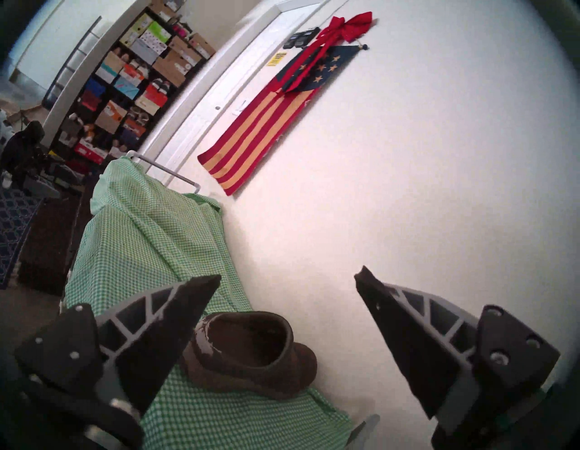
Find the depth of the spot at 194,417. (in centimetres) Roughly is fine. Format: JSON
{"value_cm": 18}
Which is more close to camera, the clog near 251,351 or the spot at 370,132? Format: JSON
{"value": "clog near 251,351"}
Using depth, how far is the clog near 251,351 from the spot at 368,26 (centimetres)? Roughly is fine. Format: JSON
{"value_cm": 109}
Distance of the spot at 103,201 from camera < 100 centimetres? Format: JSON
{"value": true}
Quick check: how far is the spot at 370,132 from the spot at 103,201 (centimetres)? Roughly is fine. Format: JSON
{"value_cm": 67}
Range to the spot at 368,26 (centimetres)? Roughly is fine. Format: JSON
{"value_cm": 73}
